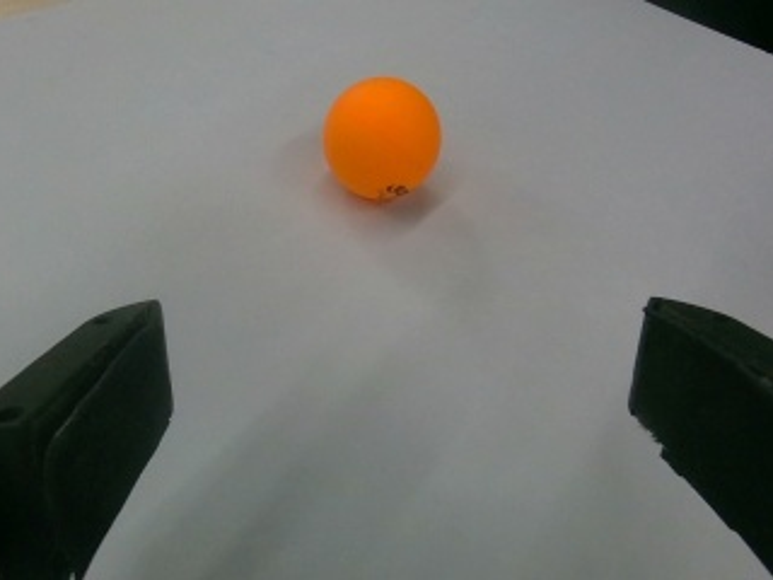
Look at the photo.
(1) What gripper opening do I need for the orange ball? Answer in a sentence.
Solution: Width-wise, the orange ball comes in at 1.5 inches.
